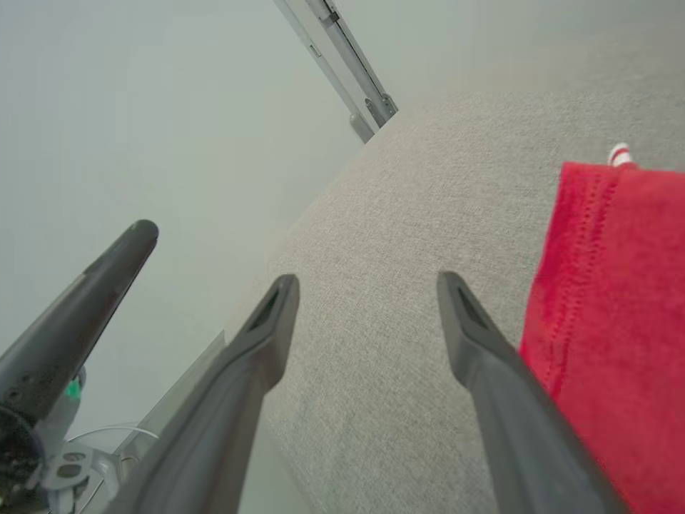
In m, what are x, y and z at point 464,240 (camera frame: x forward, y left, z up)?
(0.268, -0.095, 0.013)

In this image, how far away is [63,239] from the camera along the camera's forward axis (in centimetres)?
66.0

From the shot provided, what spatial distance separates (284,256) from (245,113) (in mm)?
590

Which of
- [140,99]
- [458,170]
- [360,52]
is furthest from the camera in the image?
[360,52]

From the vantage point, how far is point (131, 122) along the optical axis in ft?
2.29

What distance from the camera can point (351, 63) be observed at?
1.04 meters

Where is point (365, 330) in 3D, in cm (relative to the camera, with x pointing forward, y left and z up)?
(27.5, -1.9, -5.8)

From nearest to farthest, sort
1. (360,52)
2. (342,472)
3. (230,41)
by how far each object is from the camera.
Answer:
1. (342,472)
2. (230,41)
3. (360,52)

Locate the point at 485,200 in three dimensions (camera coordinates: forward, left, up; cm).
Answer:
(28.5, -11.8, 4.6)

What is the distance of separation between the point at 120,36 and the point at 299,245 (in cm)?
57.9

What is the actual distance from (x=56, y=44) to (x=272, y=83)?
0.46 metres

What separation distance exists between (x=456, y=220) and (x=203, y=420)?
0.856ft

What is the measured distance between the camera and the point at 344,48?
3.328ft

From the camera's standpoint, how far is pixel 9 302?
24.80 inches

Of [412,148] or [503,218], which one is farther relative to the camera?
[412,148]

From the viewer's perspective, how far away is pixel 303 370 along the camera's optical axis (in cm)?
29.5

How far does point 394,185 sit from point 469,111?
0.440 feet

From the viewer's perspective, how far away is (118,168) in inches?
27.35

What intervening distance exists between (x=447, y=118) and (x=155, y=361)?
2.479ft

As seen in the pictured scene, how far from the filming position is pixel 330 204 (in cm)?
50.2

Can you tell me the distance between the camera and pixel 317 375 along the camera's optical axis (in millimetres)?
281

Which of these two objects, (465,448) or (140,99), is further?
(140,99)

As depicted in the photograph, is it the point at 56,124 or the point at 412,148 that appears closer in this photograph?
the point at 412,148
